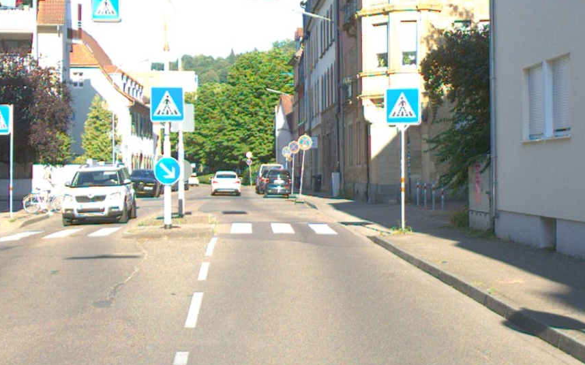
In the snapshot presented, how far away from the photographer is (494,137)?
22.1m

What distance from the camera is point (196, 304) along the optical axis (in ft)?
40.9

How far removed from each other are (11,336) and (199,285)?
4595mm

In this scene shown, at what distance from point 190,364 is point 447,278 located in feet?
23.8

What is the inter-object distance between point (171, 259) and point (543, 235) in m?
6.48

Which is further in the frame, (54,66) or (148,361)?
(54,66)

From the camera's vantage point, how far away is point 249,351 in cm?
919

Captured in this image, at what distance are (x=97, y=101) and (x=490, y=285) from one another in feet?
218

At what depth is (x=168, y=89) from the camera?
24.7 meters

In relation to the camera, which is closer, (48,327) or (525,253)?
(48,327)

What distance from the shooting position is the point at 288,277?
50.9ft

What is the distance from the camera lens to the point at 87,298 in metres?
13.1

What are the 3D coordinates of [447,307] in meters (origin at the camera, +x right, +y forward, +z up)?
(1.72, 12.18, -1.33)

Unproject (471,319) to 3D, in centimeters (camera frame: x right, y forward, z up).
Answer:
(184, 1130, -135)

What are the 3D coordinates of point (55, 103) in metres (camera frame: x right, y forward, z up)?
(-12.89, 60.22, 4.12)

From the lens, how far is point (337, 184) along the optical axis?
57.3m

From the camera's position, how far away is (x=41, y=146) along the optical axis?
59.6m

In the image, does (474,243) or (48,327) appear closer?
(48,327)

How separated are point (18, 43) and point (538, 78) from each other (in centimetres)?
5101

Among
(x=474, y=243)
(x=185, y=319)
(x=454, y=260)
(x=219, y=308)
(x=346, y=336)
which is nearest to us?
(x=346, y=336)

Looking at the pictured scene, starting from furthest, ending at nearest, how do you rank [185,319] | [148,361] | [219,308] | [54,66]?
[54,66], [219,308], [185,319], [148,361]

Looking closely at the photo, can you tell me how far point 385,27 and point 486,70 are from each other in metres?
19.9

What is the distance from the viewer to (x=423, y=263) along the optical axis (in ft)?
56.9
